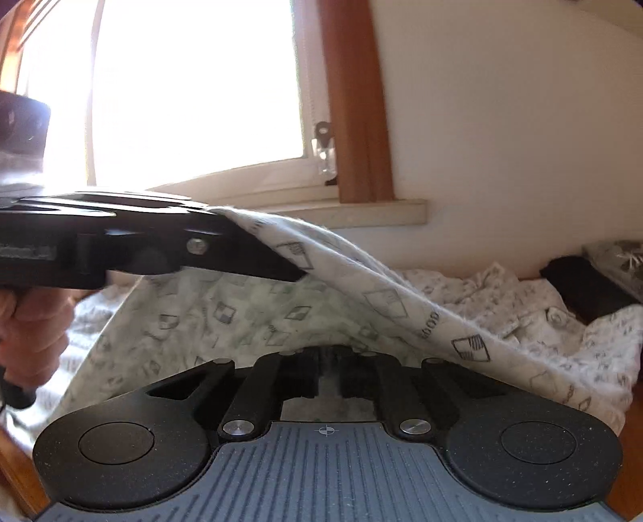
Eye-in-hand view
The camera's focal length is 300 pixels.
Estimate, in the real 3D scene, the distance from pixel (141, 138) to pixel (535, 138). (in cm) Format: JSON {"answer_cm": 80.9}
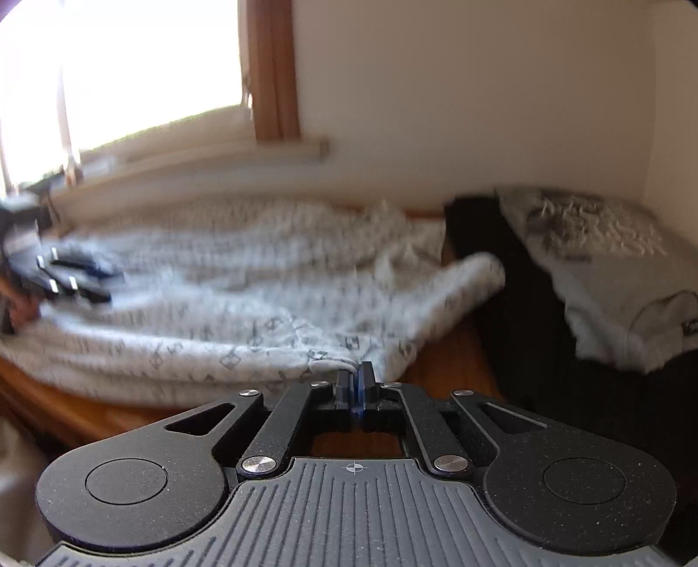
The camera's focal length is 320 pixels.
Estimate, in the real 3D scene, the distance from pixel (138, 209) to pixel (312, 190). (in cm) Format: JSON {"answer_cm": 37.1}
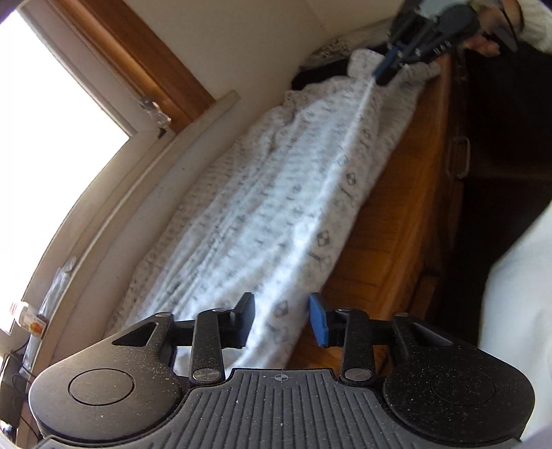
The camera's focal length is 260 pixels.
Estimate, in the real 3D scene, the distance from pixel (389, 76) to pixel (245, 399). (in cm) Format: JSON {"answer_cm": 31.5}
